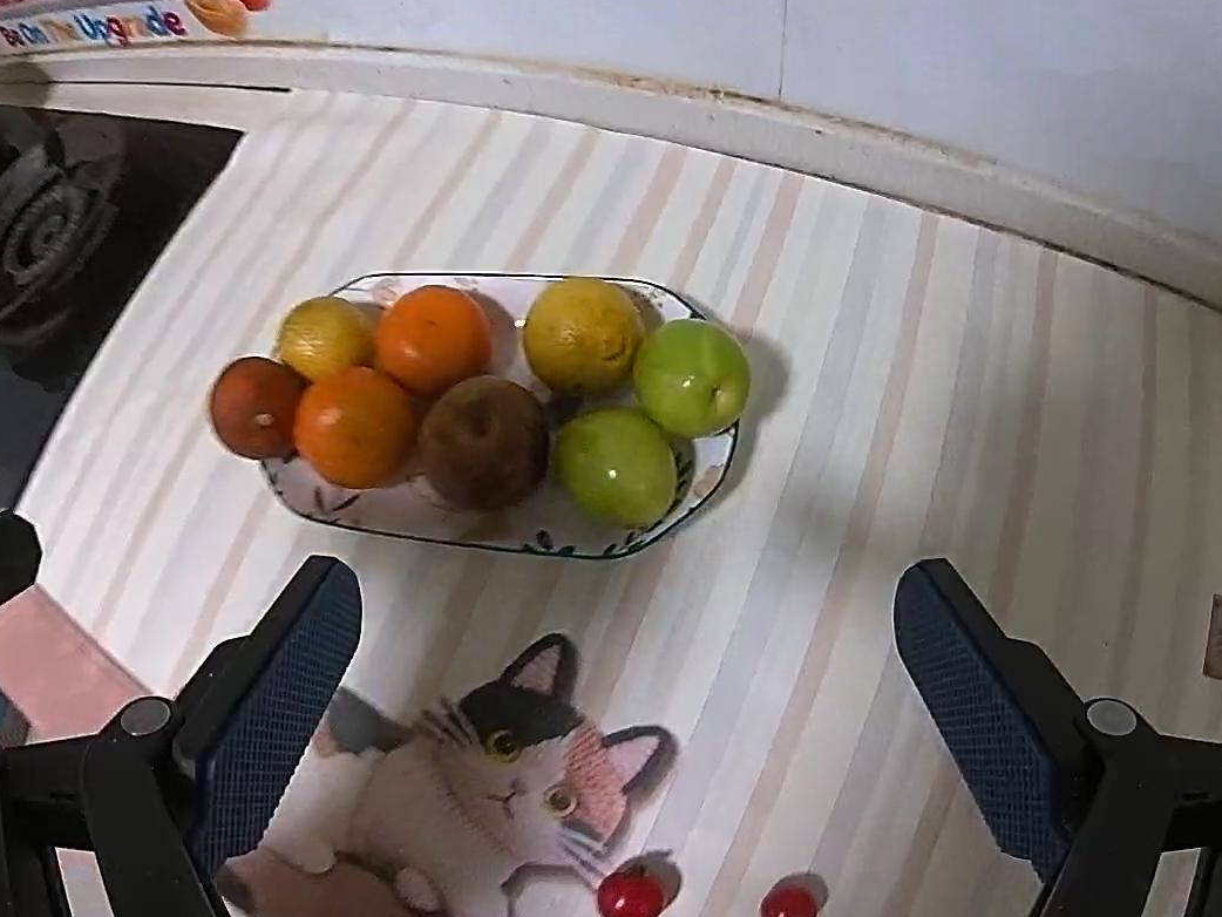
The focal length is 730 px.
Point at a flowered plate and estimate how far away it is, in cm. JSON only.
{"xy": [548, 524], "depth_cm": 35.5}
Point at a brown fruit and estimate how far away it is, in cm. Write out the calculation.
Pixel: (483, 450)
Endpoints: (483, 375), (483, 510)
Size in the image = 510 - 375 = 135 px
Actual size ≈ 6.4 cm
Distance = focal length × actual size / size in the image = 730 × 6.4 / 135 = 34.6 cm
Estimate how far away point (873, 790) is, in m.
0.288
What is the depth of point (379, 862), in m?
0.290
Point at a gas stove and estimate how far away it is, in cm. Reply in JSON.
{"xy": [27, 233], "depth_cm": 51.4}
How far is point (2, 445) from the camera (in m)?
0.428
